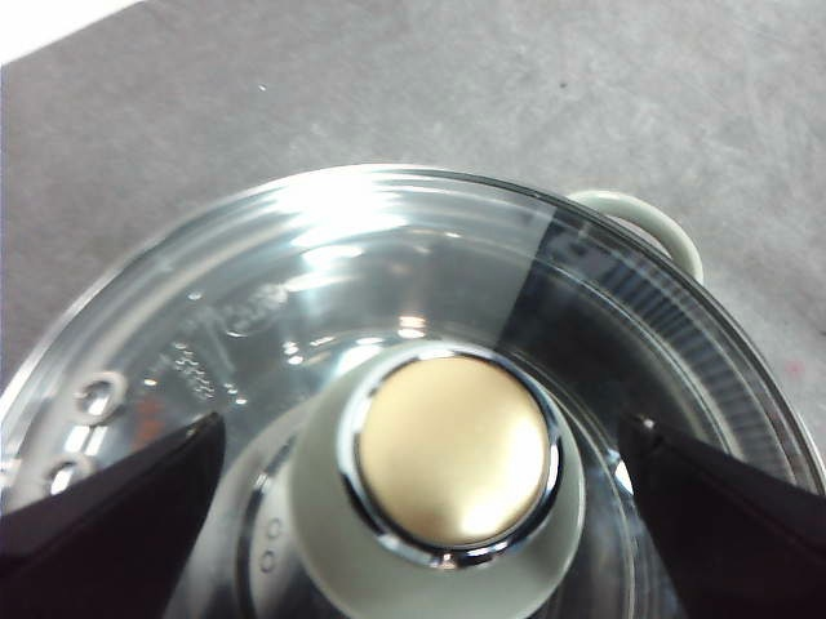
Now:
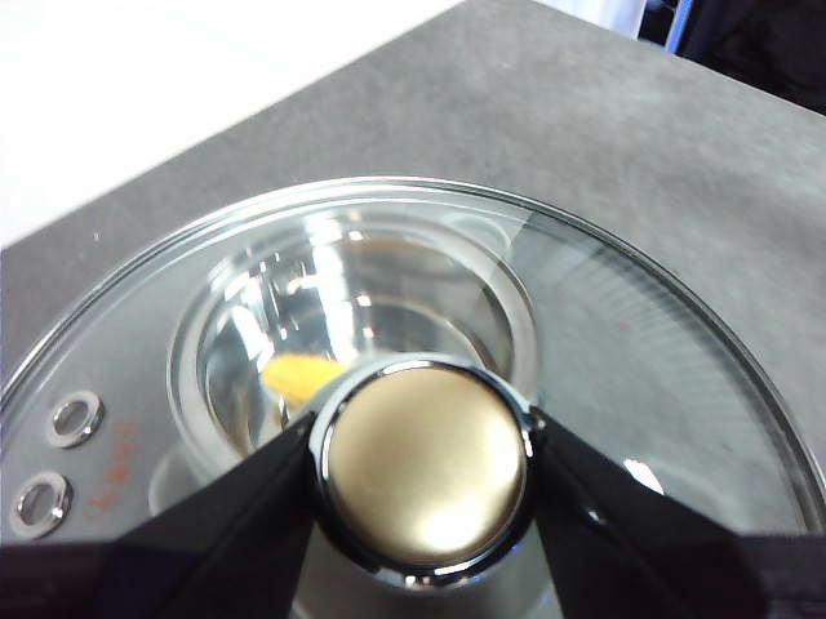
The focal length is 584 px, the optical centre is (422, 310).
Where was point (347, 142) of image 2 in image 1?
[349, 31]
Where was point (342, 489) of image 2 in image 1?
moved
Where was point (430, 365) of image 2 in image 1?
moved
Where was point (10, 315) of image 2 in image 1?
out of view
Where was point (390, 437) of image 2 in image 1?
moved
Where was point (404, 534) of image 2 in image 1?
moved
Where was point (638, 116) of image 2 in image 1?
[773, 26]
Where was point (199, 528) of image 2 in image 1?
on the gripper
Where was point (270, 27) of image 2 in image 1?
out of view
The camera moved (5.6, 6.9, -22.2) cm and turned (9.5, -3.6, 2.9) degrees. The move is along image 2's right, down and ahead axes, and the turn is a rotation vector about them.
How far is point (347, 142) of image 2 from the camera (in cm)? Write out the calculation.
In image 1: (349, 31)
Lens distortion: small
With the camera's turn undone = (349, 31) rotated by (-9.5, 3.6, -2.9) degrees = (379, 146)
Parallax in x = 379 - 347 = 32 px
Pixels from centre = 379 - 422 = -43 px
Depth = (focal length * move right - pixels from centre * move ahead) / parallax = (584 * 5.6 - (-43) * (-22.2)) / 32 = (3270.4 - 954.6) / 32 = 2315.8 / 32 = 72.4 cm
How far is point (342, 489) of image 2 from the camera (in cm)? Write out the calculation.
In image 1: it moved, so can't triangulate
Depth by eye ~ 10.1 cm
